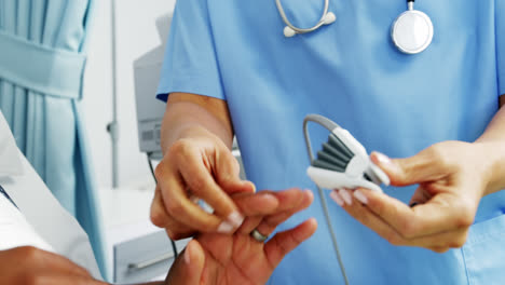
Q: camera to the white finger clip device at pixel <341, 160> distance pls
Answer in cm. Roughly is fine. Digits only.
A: 47
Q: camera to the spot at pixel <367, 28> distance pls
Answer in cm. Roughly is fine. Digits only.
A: 61
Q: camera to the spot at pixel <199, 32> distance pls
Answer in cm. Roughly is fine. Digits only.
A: 69
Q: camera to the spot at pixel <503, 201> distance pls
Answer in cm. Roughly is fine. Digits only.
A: 59
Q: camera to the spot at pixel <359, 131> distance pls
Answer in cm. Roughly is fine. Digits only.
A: 62
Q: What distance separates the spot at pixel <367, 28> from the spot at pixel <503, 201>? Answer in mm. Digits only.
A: 222
